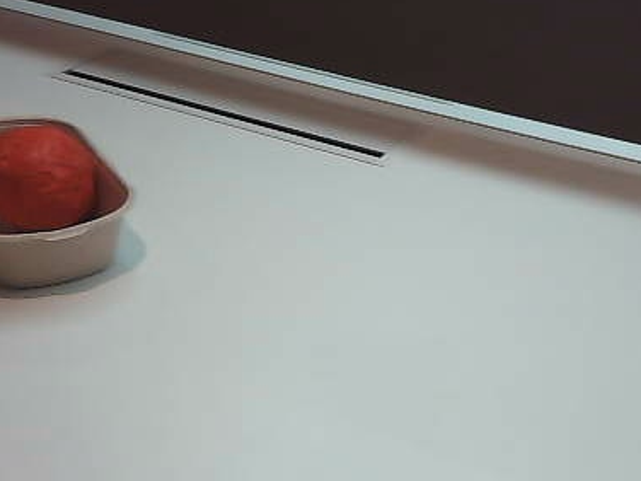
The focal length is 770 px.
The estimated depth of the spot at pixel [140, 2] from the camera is 942 mm.
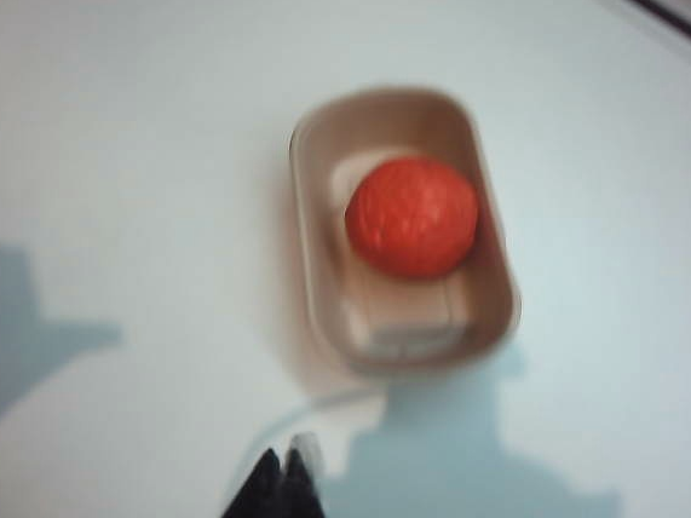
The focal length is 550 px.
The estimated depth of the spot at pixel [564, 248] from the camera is 344 mm.
